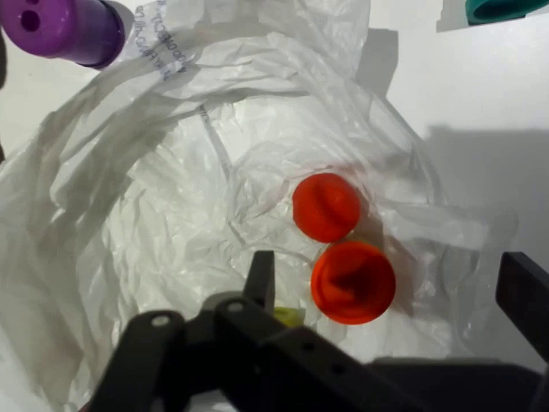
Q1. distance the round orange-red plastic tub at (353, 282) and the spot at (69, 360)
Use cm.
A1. My estimate is 19.5 cm.

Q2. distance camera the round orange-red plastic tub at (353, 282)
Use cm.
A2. Somewhere near 25.2 cm.

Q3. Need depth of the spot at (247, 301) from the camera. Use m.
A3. The depth is 0.119 m.

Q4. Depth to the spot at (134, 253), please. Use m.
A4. Around 0.318 m.

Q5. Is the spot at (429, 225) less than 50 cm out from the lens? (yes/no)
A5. Yes

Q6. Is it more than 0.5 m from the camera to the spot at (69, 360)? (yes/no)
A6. No

